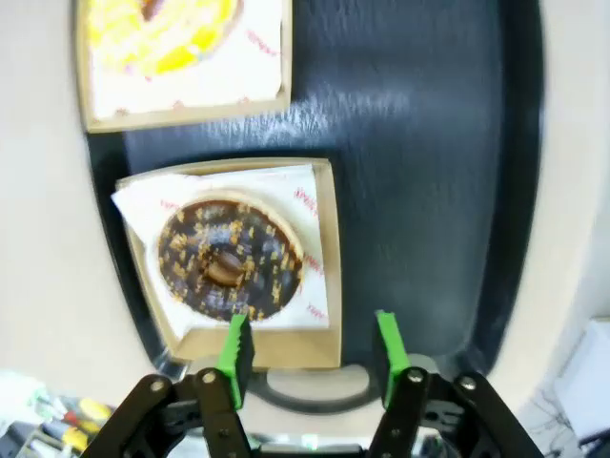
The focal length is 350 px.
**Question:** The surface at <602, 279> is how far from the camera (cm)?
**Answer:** 111.9cm

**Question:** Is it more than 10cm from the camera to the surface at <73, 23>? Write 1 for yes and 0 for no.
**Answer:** 1

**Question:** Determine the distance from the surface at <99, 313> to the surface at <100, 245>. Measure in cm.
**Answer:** 8.1cm

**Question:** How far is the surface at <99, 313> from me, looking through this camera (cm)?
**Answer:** 29.4cm

